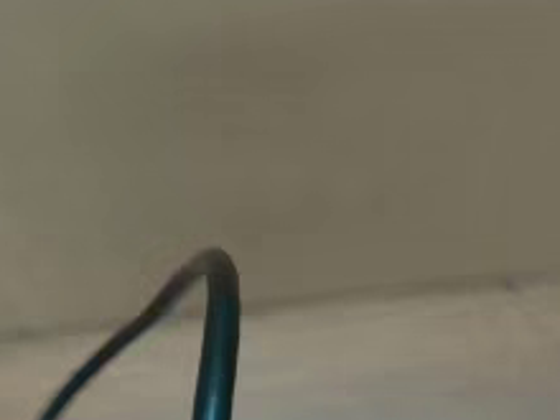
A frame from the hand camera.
point [26, 133] camera depth:
36.8 centimetres
true distance point [154, 395] to point [179, 39]:
22.0 centimetres
camera-to-point [520, 309] distance:
49.8 centimetres
camera range to point [179, 39]:
34.0 centimetres
sensor-to-point [464, 120] distance:
40.1 centimetres
